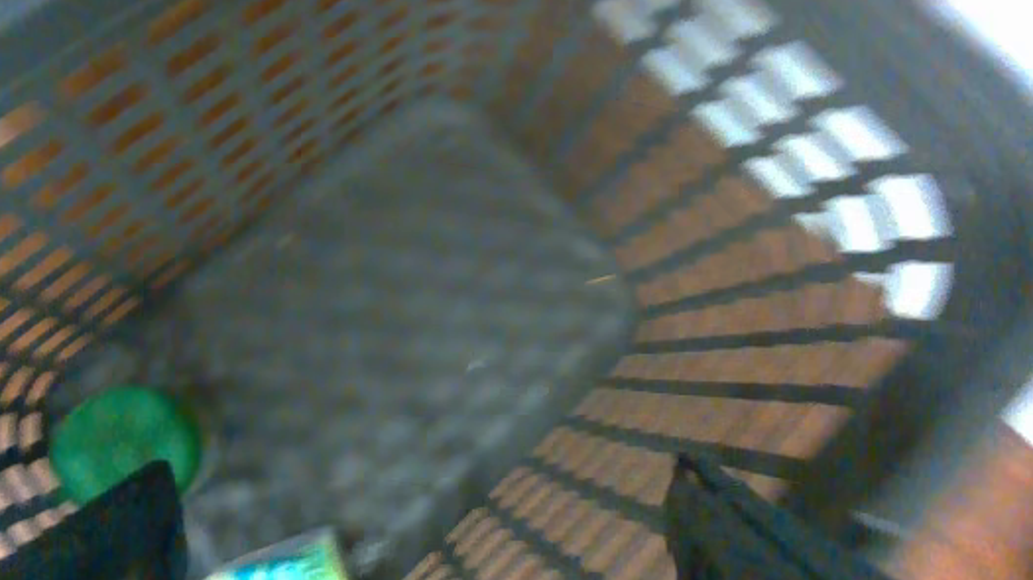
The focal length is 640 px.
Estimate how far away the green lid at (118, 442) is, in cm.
29.9
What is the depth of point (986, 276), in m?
0.22
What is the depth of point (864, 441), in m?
0.20
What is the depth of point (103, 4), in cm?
19.8
